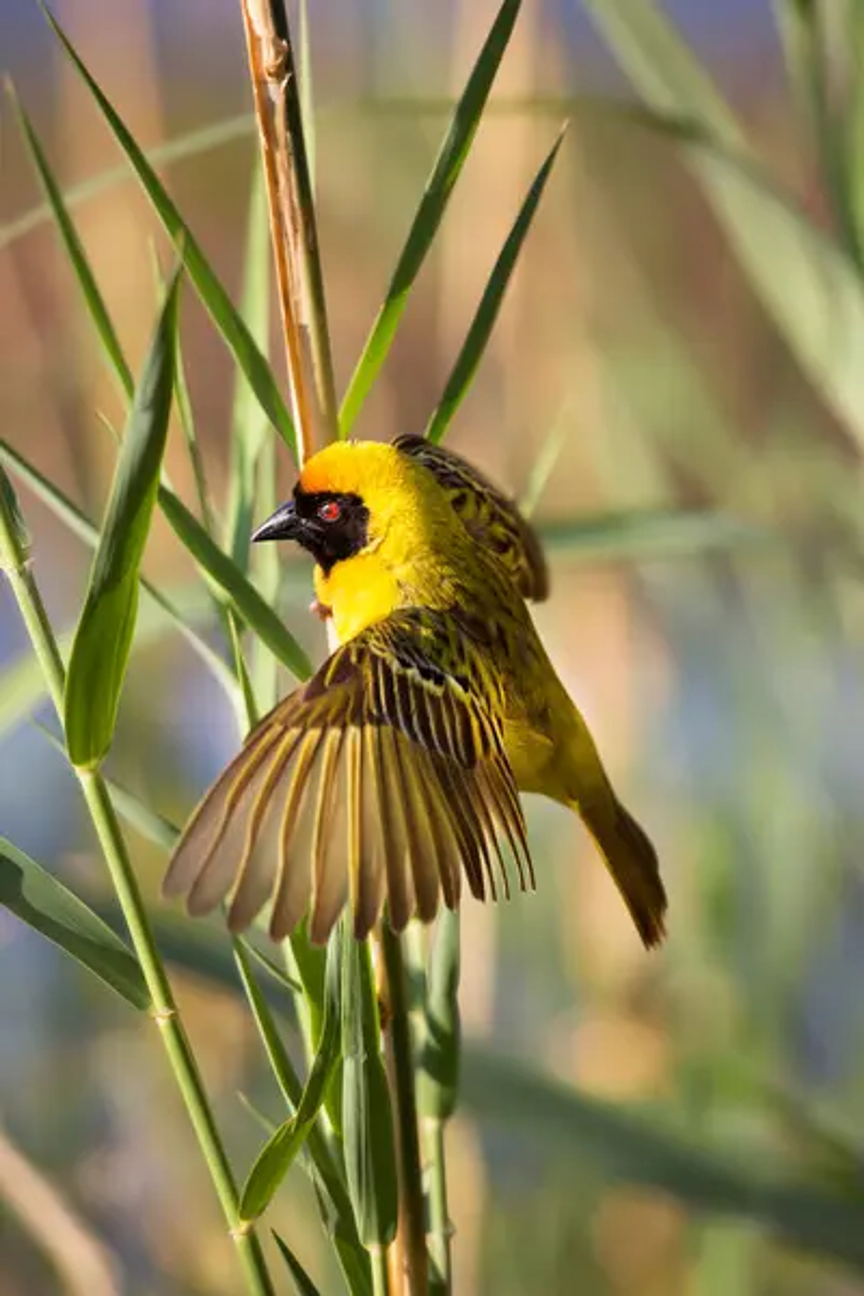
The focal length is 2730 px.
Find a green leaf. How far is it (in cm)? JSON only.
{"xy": [122, 558], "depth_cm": 47.9}
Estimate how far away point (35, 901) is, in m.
0.498
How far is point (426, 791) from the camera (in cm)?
52.8
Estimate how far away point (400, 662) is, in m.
0.567
